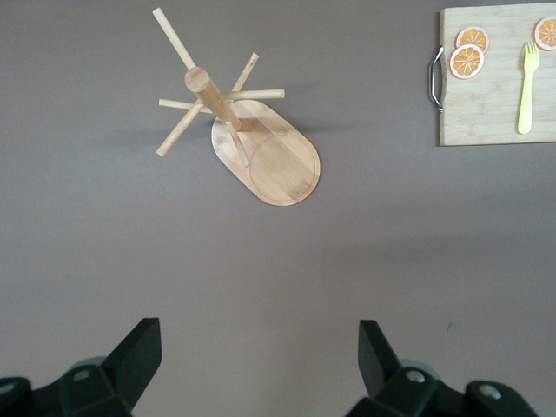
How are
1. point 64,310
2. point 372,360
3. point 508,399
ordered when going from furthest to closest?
point 64,310 > point 372,360 > point 508,399

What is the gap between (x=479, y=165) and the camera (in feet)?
2.063

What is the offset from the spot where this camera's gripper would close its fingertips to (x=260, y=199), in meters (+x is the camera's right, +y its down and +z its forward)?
(-0.028, -0.086, 0.466)

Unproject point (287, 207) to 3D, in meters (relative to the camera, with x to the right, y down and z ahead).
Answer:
(0.012, -0.009, 0.633)

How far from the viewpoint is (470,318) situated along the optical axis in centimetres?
65.7

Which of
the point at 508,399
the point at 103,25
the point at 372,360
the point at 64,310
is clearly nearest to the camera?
the point at 508,399

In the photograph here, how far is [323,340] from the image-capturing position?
65.9 cm

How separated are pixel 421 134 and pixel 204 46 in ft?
1.405

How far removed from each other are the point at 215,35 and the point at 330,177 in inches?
13.02

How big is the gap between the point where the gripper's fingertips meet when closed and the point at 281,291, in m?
0.493

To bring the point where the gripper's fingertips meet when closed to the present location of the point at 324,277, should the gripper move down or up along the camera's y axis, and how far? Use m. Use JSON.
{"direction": "down", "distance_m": 0.063}

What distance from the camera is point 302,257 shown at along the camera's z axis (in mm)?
642

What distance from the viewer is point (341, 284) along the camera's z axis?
648 millimetres

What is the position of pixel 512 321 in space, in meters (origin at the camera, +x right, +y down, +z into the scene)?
(0.458, 0.215, 0.658)

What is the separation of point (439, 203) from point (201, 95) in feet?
1.603

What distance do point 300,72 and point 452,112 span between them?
28.3 centimetres

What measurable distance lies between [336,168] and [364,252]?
167 mm

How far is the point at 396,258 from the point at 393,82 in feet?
1.077

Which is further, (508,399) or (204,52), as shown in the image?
(204,52)

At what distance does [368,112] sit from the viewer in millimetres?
618

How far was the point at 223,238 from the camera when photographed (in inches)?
25.10

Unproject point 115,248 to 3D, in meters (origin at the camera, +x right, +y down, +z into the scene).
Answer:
(-0.313, 0.070, 0.638)

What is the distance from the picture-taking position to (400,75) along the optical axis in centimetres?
61.1

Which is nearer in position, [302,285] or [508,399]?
[508,399]

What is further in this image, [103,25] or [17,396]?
[103,25]

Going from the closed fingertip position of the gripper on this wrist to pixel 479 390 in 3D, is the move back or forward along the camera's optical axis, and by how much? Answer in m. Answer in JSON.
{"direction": "back", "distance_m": 0.065}

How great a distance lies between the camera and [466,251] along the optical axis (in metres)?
0.644
